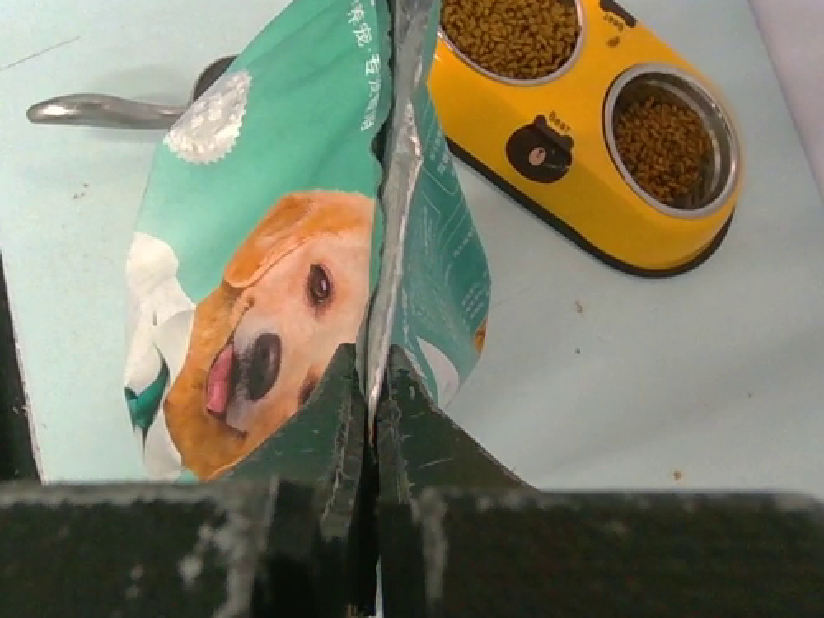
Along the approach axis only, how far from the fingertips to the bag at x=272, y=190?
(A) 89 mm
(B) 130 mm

A

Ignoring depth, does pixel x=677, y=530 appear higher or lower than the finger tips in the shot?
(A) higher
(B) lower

B

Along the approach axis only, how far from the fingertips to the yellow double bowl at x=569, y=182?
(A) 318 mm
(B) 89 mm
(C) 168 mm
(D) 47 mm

A

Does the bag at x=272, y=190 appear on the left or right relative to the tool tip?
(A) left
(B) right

A

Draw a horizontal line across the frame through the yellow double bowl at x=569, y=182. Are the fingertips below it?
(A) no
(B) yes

B

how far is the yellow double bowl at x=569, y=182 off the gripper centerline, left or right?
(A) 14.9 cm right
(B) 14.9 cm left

A

